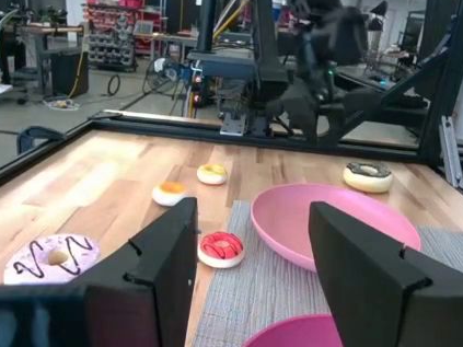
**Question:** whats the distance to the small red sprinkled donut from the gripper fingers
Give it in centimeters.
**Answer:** Around 28.5 centimeters.

